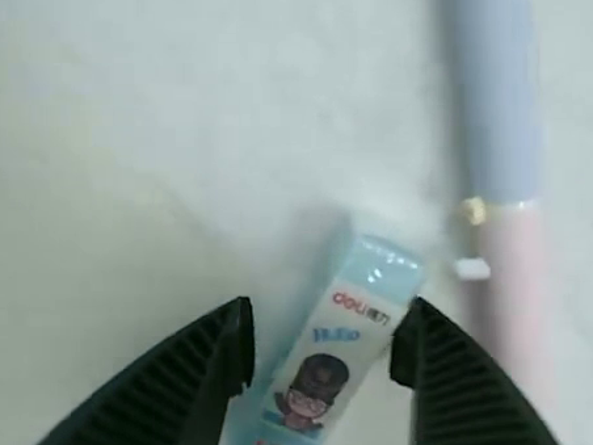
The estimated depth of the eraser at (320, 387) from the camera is 5.1 in.
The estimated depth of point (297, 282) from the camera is 5.3 in.
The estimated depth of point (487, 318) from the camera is 5.2 in.
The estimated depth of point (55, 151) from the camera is 5.1 in.
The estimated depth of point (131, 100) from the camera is 4.9 in.
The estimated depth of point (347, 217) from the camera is 5.1 in.
